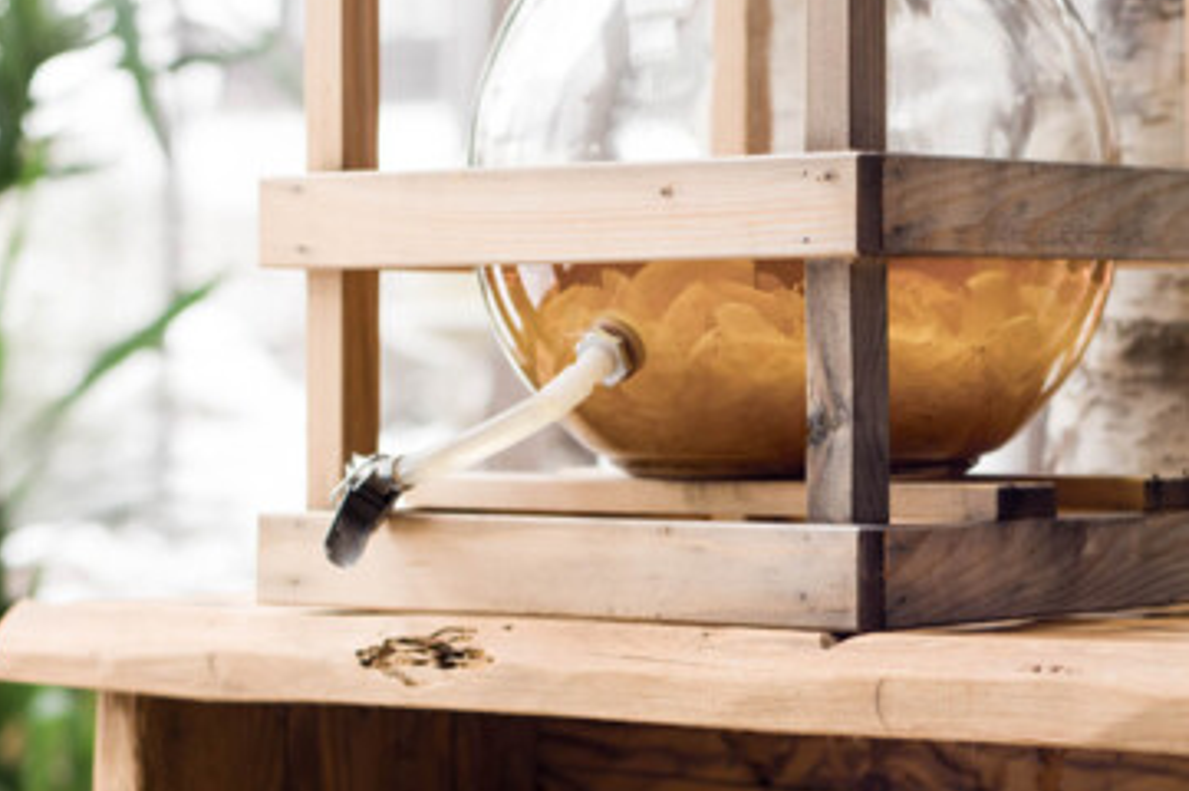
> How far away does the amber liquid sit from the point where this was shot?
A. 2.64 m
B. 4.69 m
A. 2.64 m
